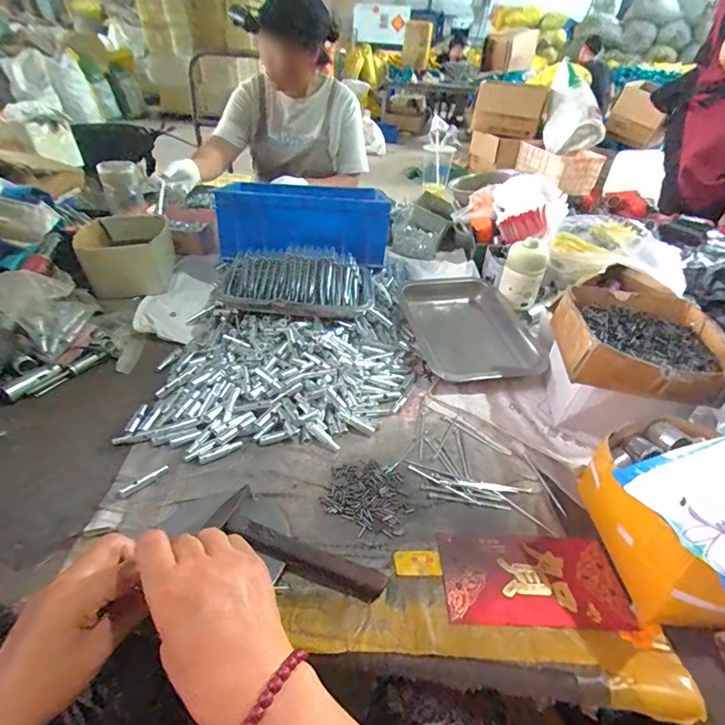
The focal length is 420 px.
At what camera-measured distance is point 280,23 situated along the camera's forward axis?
118.2cm

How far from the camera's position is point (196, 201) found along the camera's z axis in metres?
1.141

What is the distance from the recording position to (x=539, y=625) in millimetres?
360

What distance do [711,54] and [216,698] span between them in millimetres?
1714

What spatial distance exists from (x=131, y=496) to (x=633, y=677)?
19.03 inches

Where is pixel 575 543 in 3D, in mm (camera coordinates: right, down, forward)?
(218, 185, 432)

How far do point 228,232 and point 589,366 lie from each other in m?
0.642

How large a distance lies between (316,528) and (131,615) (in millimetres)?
171

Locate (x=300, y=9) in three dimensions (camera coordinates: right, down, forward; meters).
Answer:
(-0.172, -0.978, 1.170)

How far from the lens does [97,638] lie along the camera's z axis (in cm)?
30.4

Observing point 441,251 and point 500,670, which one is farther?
point 441,251

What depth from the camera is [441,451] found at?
52.5cm

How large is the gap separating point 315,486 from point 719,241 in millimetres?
1071

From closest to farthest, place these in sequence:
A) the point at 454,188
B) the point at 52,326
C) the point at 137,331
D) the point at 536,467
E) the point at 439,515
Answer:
the point at 439,515
the point at 536,467
the point at 52,326
the point at 137,331
the point at 454,188

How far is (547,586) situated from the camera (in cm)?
39.0

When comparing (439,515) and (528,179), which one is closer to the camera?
(439,515)

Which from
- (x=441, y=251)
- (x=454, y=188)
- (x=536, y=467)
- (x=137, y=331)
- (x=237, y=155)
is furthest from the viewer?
(x=237, y=155)

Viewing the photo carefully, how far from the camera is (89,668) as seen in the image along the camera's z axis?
0.298m

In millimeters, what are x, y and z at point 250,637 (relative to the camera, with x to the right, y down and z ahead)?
(-72, 177, 271)

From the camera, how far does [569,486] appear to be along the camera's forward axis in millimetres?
491

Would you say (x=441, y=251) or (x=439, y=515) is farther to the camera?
(x=441, y=251)

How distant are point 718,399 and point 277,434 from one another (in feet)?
1.659

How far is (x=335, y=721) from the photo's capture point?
0.256 metres
